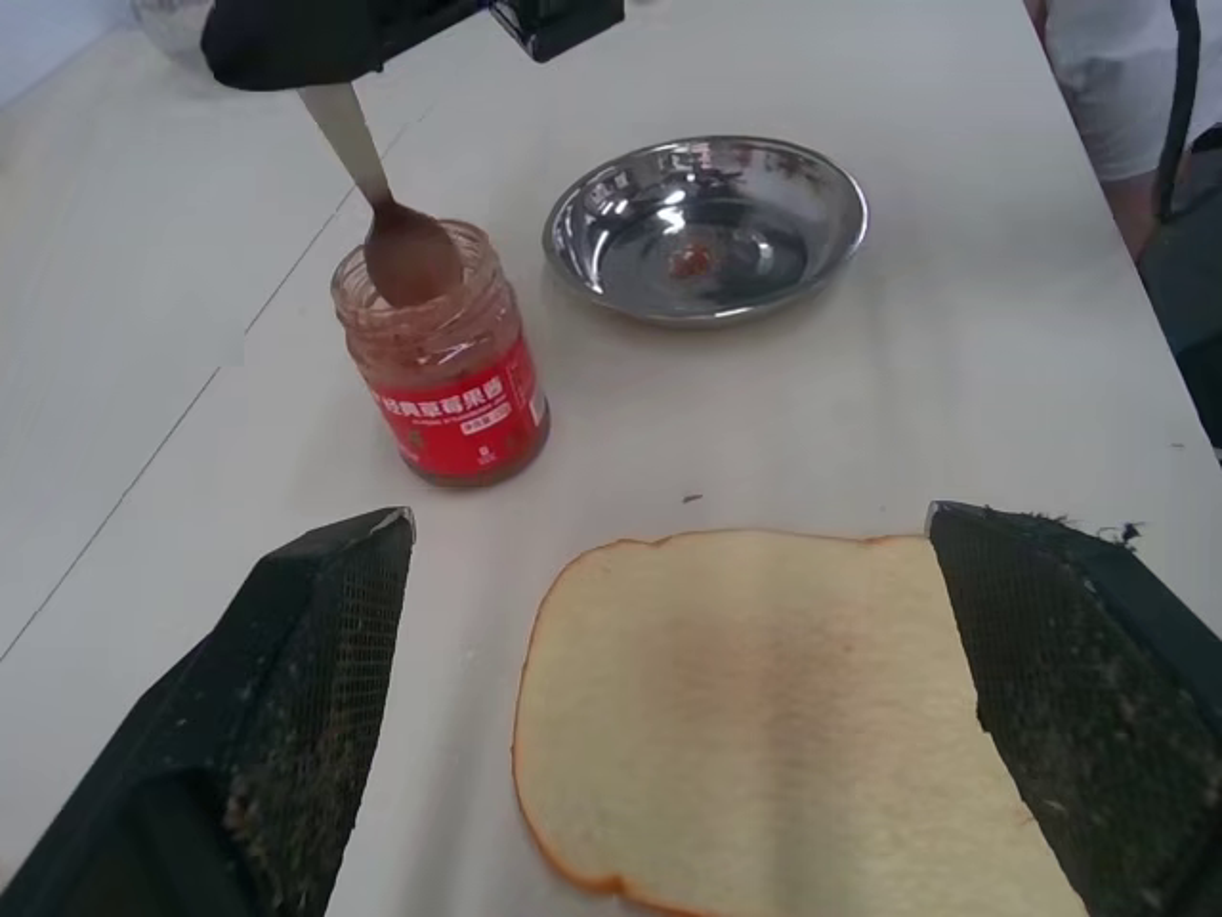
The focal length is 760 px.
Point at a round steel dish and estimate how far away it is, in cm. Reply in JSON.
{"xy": [701, 230], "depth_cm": 35.7}
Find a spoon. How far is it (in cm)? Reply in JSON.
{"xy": [413, 262], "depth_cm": 22.4}
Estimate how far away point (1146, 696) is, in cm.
6.1
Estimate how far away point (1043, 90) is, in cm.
41.7
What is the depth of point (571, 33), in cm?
21.9
